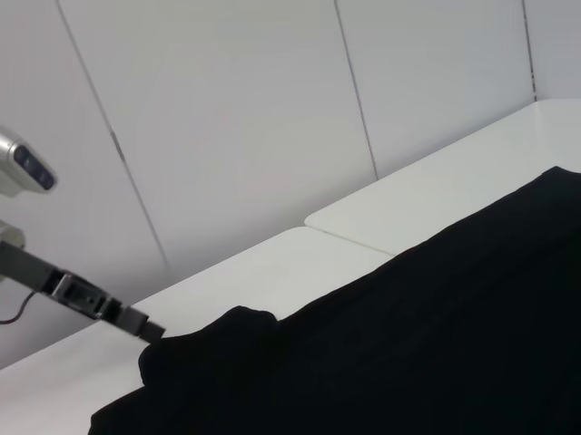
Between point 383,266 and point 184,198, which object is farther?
point 184,198

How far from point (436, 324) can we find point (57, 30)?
579mm

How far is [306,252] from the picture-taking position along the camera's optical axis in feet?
2.460

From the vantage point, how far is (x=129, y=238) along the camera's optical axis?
80.5 cm

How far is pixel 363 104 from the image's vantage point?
0.924 metres

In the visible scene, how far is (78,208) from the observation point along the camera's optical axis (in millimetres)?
765

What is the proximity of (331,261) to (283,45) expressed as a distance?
352 mm

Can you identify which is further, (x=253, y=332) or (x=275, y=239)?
(x=275, y=239)

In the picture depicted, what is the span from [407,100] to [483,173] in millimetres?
210

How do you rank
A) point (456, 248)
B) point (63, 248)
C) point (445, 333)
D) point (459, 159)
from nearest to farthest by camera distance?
point (445, 333)
point (456, 248)
point (63, 248)
point (459, 159)

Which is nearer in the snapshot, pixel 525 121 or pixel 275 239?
pixel 275 239

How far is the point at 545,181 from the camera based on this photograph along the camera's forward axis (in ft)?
2.407

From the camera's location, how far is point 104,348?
2.152 ft

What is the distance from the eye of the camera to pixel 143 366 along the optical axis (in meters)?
0.574

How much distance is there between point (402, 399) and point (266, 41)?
580 millimetres

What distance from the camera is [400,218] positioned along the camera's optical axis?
2.505ft

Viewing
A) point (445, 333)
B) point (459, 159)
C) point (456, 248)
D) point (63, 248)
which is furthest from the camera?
point (459, 159)

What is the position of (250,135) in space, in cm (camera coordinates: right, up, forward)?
(-7.1, 12.9, 84.8)

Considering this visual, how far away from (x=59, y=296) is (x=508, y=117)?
875mm

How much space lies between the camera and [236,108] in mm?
828

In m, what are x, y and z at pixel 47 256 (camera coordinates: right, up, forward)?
(-0.341, -0.051, 0.762)

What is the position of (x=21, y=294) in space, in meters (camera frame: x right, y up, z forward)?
(-0.368, -0.101, 0.744)

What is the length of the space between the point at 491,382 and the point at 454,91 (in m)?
0.698
